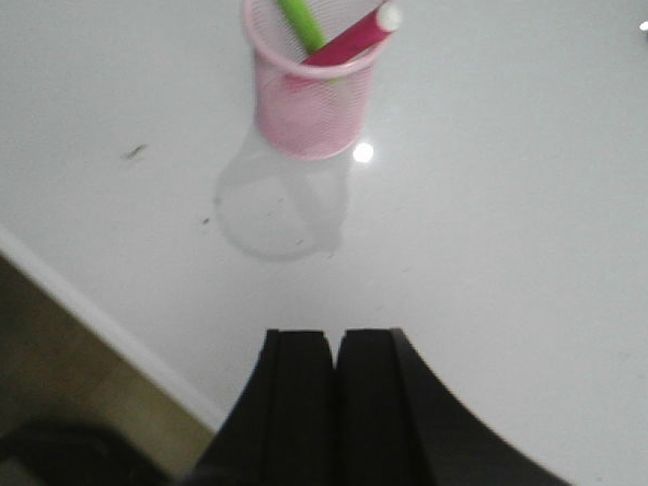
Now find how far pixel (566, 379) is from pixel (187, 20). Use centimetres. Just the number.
38.3
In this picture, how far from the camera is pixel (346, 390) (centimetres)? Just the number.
9.7
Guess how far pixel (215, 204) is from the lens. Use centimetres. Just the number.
37.1
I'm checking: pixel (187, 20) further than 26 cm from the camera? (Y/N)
Y.
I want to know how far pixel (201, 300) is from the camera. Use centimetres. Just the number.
34.4
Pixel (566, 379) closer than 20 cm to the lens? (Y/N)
N.
